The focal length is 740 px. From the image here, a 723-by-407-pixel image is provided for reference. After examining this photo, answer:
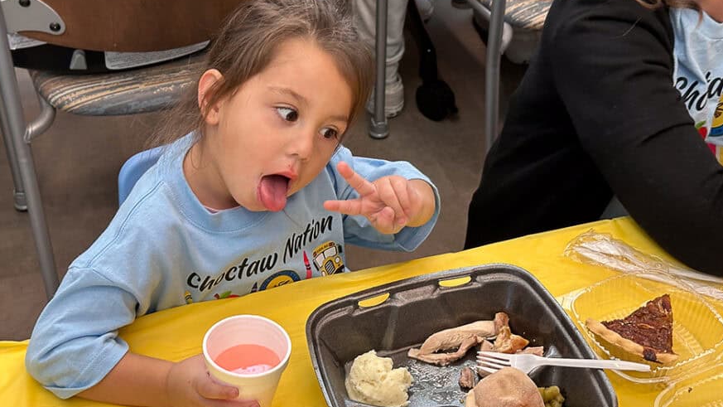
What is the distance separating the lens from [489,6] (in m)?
2.09

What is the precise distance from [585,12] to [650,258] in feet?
1.22

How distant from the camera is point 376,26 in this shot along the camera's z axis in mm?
2401

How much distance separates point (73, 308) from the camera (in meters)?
0.79

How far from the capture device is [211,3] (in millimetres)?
1421

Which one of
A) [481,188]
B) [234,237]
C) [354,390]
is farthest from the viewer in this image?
[481,188]

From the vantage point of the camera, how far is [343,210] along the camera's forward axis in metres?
0.84

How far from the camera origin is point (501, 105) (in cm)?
285

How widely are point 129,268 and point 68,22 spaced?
693mm

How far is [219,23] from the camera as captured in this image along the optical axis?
146cm

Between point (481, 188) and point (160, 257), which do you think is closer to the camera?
point (160, 257)

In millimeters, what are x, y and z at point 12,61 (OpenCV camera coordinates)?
(-677, -275, 1432)

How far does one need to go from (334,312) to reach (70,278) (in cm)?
29

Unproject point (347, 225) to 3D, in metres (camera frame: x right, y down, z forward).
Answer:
(-0.02, 0.03, 1.11)

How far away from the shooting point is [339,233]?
3.59ft

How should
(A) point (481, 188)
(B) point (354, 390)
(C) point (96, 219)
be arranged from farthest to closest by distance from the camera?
1. (C) point (96, 219)
2. (A) point (481, 188)
3. (B) point (354, 390)

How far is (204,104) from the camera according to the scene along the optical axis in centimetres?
92

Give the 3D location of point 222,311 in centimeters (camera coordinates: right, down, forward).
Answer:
(-17, 13, 91)

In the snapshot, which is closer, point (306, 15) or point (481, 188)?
point (306, 15)

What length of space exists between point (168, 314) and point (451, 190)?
63.8 inches

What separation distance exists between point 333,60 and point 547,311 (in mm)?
387

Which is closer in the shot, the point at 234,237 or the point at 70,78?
the point at 234,237

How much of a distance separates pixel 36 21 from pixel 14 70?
0.14 m
